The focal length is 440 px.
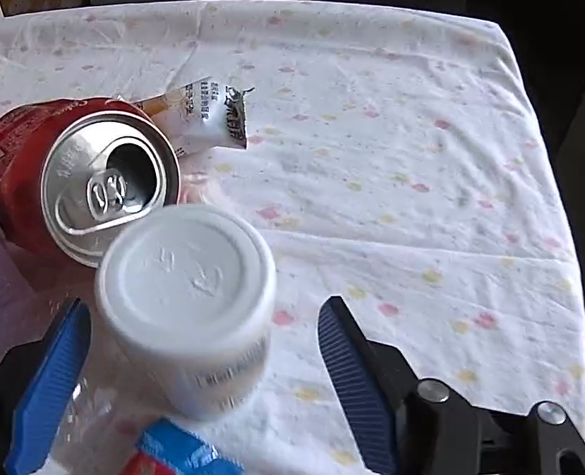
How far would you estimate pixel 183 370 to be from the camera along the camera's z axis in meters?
0.101

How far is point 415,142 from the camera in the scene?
26.5cm

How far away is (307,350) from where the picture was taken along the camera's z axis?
0.594 feet

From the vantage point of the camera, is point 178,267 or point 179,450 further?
point 179,450

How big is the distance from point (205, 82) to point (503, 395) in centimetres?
22.9

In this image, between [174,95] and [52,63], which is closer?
[174,95]

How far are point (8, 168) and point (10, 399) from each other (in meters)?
0.090

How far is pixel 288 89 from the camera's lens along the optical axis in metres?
0.295

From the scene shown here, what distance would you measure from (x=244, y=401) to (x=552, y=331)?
153 millimetres

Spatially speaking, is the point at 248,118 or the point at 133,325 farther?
the point at 248,118

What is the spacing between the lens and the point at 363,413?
8.8 centimetres

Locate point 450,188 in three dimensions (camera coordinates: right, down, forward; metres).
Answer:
(0.094, -0.027, 0.242)

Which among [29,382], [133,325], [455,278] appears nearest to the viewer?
[29,382]

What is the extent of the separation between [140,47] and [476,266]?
307mm

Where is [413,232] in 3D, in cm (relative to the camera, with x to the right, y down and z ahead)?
(6.3, -0.2, 22.1)

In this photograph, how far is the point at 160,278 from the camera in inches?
4.06

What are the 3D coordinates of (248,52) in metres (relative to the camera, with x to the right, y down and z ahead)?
(-0.031, -0.148, 0.325)

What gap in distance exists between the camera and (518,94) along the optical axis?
311mm

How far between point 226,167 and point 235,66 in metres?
0.112

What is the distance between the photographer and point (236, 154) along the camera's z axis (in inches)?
9.86

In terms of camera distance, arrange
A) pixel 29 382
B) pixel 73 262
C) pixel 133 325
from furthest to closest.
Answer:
1. pixel 73 262
2. pixel 133 325
3. pixel 29 382

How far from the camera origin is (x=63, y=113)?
12.7cm

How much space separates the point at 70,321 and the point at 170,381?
0.031 m
